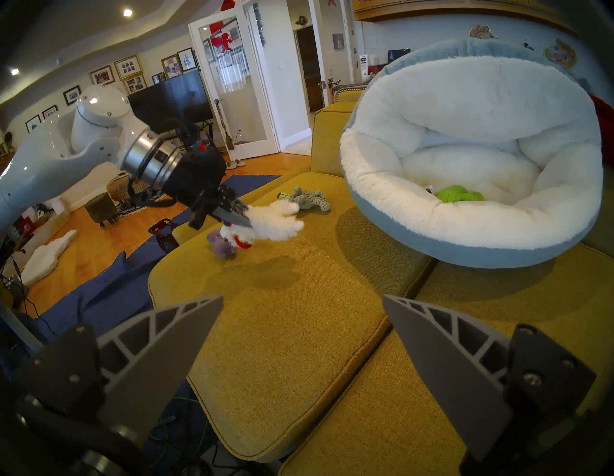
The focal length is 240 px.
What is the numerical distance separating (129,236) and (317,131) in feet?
7.866

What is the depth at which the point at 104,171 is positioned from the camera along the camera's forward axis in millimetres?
3697

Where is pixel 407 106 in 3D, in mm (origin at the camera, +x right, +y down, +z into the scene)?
(184, -228, 388)

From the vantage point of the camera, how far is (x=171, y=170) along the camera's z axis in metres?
0.334

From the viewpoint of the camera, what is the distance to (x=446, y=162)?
0.476m

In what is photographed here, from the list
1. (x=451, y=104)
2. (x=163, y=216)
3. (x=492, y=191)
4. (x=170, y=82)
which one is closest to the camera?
(x=451, y=104)

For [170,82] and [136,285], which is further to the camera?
[170,82]

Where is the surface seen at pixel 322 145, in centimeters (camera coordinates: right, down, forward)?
(7.6, -35.3, 91.0)

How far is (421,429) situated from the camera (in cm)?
22.9

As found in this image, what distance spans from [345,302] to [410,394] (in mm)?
173

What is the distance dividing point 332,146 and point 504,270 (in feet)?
2.250

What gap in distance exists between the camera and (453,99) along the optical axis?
0.337 m

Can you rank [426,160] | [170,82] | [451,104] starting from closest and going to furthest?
[451,104] < [426,160] < [170,82]

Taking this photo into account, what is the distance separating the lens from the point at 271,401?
0.312 meters

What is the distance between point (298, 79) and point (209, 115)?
61.65 inches

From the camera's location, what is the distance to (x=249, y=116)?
340.3 centimetres

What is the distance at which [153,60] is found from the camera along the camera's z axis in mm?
3644

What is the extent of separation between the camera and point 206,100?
352.6 centimetres

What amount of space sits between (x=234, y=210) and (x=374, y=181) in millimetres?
254

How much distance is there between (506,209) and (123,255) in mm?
2345

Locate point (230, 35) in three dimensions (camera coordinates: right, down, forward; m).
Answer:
(-0.968, -2.650, 2.697)

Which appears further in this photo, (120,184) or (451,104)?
(120,184)
